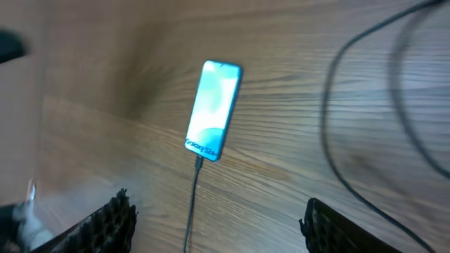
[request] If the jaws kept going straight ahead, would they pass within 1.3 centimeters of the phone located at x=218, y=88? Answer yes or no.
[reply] no
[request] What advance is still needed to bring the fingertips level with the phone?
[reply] 28.9 centimeters
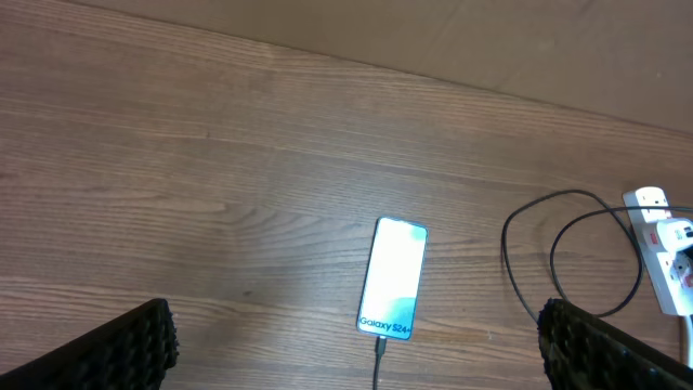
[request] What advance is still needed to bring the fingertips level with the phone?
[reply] 32.8 centimeters
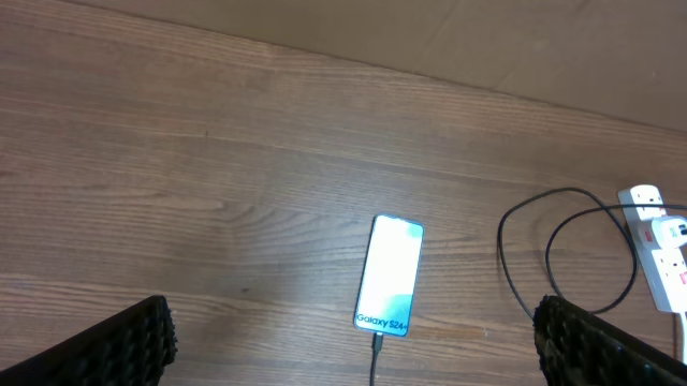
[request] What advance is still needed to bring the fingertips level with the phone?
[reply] 32.8 centimeters
